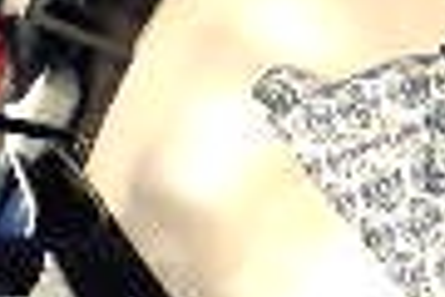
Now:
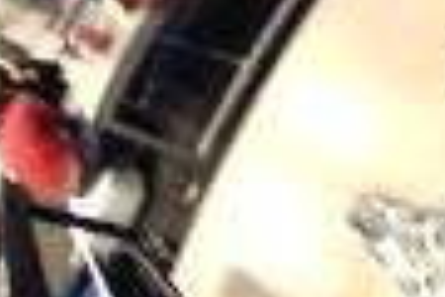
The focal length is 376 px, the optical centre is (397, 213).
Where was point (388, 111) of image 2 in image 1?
out of view
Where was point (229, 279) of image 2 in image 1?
[139, 162]
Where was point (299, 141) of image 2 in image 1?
[217, 16]
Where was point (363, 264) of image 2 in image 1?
[270, 144]
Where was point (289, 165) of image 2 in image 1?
[204, 42]
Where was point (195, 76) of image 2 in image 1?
out of view
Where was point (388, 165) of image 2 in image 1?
[304, 40]
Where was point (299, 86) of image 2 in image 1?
out of view
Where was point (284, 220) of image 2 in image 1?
[195, 99]
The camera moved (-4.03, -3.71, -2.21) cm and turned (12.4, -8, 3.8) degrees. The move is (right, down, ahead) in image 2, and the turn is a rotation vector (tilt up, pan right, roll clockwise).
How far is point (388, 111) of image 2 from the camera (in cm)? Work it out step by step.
Match in image 1: out of view, so can't triangulate
Estimated depth ≈ 44.2 cm
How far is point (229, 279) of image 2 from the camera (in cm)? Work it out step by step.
Match in image 1: (139, 162)
Lens distortion: too large to triangulate
Estimated depth ≈ 50.4 cm
